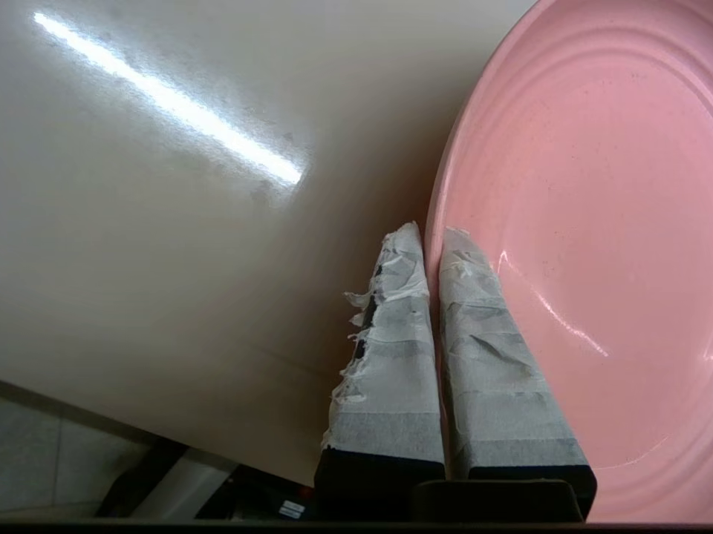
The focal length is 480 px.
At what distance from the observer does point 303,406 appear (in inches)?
6.41

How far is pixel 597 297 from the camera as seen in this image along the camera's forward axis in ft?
0.558

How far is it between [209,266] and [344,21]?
0.090 m

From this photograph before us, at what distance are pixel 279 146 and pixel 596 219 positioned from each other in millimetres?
113

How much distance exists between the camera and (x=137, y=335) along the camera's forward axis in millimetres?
142

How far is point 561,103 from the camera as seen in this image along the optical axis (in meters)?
0.156

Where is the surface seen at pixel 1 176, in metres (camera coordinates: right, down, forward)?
(-0.090, -0.023, 0.128)

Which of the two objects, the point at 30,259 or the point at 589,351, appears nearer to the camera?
the point at 30,259

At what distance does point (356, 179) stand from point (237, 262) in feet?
0.159

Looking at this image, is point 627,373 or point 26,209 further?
point 627,373

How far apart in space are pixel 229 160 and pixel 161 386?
0.230 feet

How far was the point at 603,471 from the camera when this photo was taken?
0.536 ft

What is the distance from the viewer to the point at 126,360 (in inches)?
5.55

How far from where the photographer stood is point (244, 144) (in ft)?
0.493

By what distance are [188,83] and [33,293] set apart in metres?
0.071

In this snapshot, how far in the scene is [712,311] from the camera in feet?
0.610

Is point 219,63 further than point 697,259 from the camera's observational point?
No

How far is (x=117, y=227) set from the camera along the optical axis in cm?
13.8

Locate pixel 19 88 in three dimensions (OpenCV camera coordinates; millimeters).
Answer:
(-85, -45, 128)

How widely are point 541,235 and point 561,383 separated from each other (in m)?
0.053

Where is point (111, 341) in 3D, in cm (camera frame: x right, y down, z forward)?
(-6.8, 2.1, 13.9)
